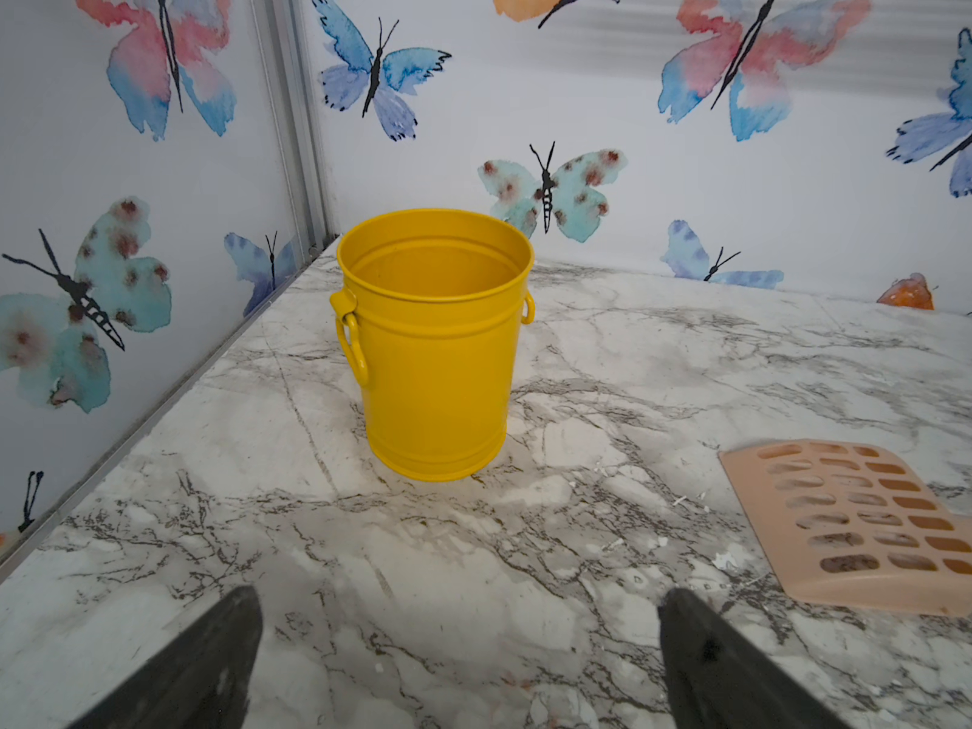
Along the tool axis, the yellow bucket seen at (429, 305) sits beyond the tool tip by 10.0 cm.
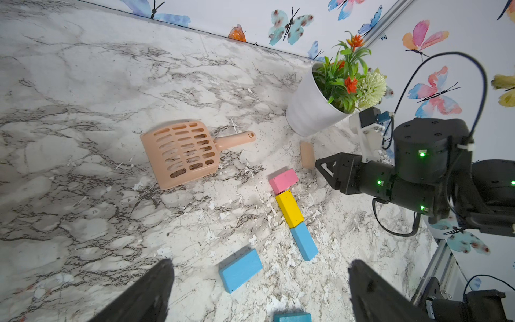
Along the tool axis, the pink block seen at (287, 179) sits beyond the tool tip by 24.5 cm.
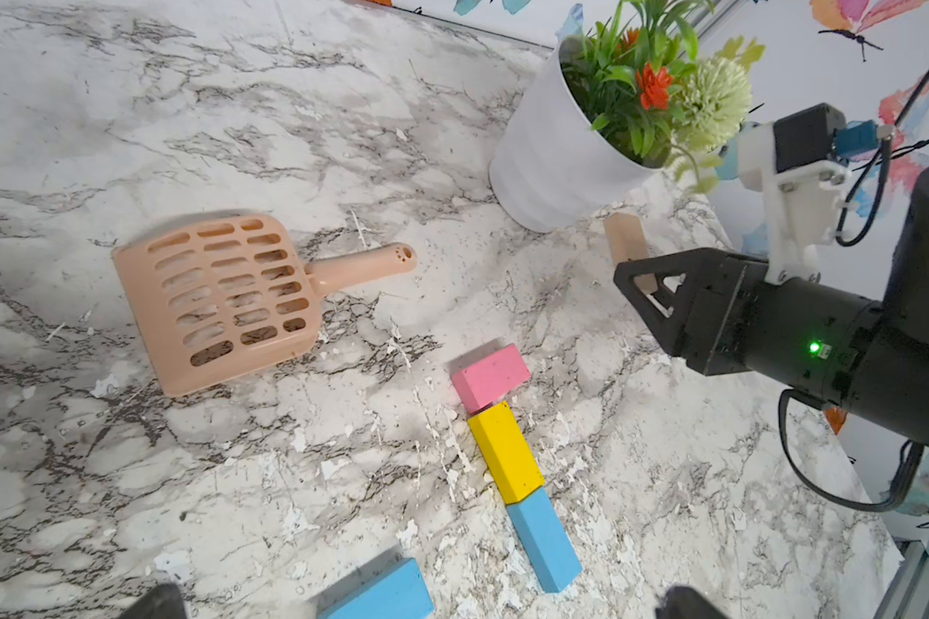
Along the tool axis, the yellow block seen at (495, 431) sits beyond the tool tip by 20.7 cm.
